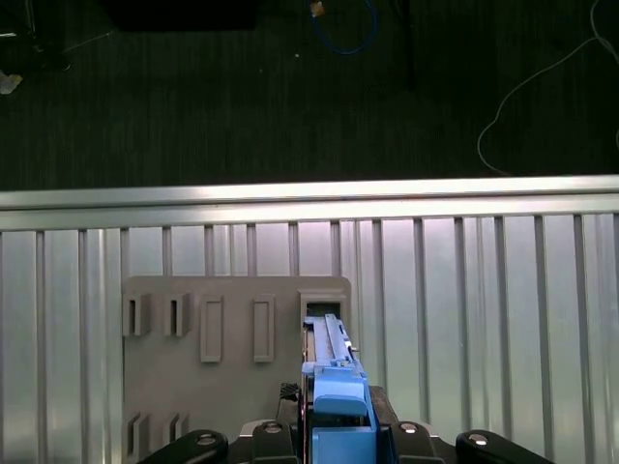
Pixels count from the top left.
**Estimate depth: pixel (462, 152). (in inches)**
47 inches

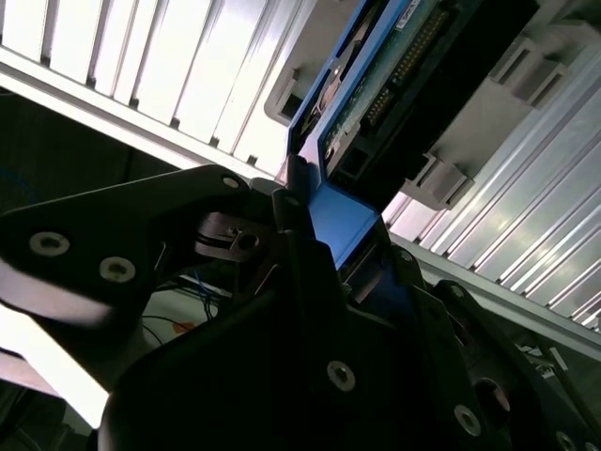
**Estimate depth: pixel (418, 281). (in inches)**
4 inches

